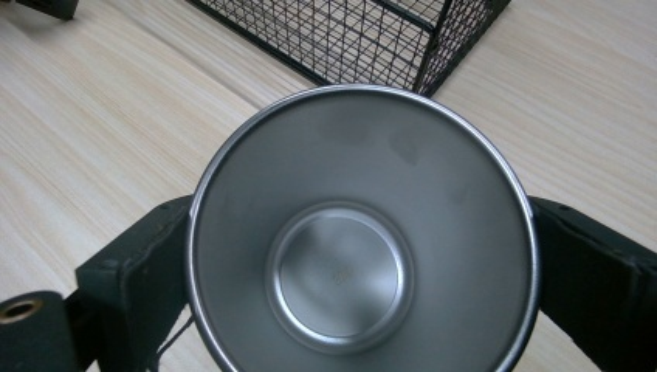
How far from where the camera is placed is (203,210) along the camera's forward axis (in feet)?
0.268

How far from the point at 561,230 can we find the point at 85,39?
38.9cm

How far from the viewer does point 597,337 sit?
2.55 inches

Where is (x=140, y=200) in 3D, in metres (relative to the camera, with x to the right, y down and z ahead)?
(-0.135, 0.011, 0.242)

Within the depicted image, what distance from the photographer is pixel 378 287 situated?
0.108 metres

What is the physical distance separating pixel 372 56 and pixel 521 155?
0.494 feet

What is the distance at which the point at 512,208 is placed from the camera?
84 millimetres

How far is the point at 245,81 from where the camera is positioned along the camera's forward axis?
0.949 feet

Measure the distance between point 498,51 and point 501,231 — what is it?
0.286 metres

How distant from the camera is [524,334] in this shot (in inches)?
2.88

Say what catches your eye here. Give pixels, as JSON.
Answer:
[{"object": "black wire basket", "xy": [364, 37]}]

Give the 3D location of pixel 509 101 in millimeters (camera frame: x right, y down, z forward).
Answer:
(155, -72, 286)

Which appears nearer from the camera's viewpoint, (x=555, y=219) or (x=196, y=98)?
(x=555, y=219)

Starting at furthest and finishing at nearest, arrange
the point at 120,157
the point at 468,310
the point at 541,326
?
the point at 120,157
the point at 541,326
the point at 468,310

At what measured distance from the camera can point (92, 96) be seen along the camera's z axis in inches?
11.02

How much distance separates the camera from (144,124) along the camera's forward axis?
0.269 metres

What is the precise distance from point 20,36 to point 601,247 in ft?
1.441

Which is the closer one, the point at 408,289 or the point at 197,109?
the point at 408,289
